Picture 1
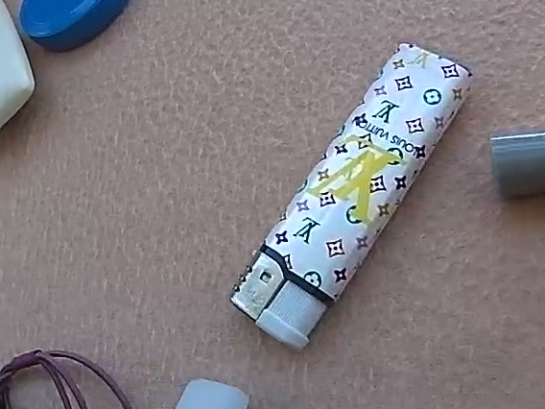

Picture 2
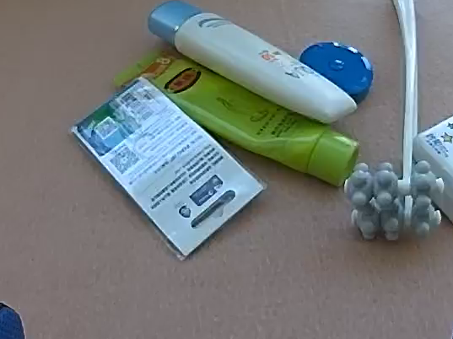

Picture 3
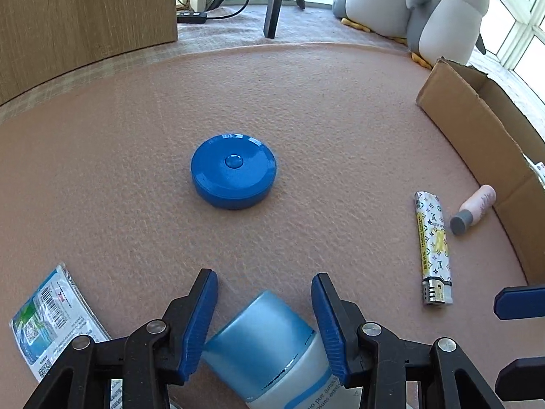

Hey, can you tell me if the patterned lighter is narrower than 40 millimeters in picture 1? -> Yes.
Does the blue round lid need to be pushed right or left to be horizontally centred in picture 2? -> left
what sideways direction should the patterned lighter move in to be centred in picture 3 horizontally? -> left
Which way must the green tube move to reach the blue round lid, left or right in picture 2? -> right
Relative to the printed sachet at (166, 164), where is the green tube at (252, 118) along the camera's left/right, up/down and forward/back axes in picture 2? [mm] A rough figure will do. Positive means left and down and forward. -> [-47, -26, +20]
